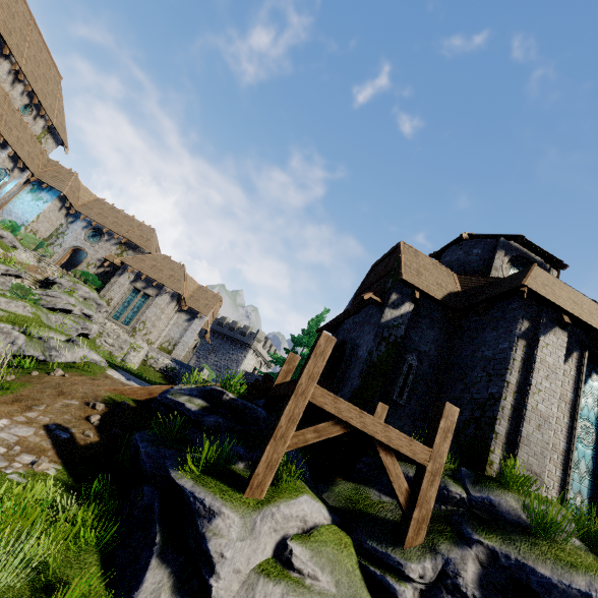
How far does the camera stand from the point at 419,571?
548 centimetres

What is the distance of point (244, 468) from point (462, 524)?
4.26 meters

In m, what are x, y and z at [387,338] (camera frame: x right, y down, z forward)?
(3.26, 1.44, 11.95)

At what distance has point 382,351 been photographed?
11738 millimetres

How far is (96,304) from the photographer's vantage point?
26864 millimetres

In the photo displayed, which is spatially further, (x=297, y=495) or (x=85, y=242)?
(x=85, y=242)

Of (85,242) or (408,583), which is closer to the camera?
(408,583)

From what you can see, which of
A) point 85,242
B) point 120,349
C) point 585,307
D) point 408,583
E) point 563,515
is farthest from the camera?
point 85,242

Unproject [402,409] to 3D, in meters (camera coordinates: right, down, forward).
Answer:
(3.63, 3.89, 11.48)

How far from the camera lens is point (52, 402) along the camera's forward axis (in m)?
8.88

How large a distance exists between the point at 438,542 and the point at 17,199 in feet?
133

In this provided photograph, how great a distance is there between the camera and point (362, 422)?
630cm

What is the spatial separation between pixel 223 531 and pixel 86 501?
2.89m

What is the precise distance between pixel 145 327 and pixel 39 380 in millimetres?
20907

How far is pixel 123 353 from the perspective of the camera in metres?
28.5

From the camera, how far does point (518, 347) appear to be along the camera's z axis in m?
9.76

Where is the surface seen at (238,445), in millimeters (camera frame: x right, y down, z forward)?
(-1269, 3082, 6816)

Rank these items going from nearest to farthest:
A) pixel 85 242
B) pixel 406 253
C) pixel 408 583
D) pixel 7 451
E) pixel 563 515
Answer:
1. pixel 408 583
2. pixel 563 515
3. pixel 7 451
4. pixel 406 253
5. pixel 85 242

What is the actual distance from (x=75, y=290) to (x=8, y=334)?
46.2ft

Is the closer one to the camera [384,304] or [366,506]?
[366,506]

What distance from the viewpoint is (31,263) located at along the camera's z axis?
1065 inches

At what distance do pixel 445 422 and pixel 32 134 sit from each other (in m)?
41.3

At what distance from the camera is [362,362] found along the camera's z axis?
11.5m
